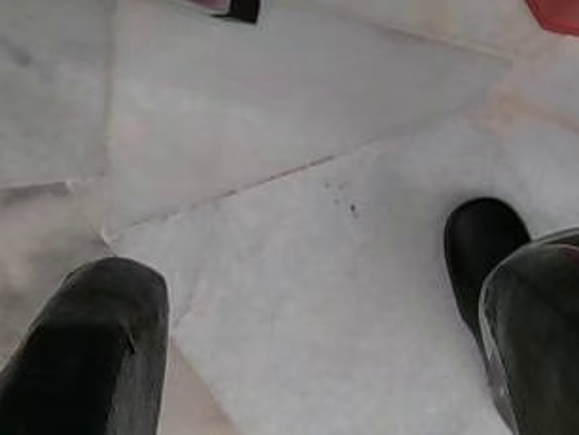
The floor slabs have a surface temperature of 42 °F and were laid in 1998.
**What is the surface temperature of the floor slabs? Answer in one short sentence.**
The floor slabs have a surface temperature of 42 °F.

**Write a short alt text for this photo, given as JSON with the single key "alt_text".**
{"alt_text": "Looking down at a pale stone floor with dark trouser legs and a black shoe in view"}

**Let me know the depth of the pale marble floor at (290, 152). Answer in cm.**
~64.1cm

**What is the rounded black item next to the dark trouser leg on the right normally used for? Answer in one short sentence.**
It is a shoe, worn to protect the foot when walking.

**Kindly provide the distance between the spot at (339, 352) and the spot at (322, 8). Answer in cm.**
~28.8cm

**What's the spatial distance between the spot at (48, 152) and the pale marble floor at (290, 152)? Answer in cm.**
~21.0cm

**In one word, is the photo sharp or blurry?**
Blurry

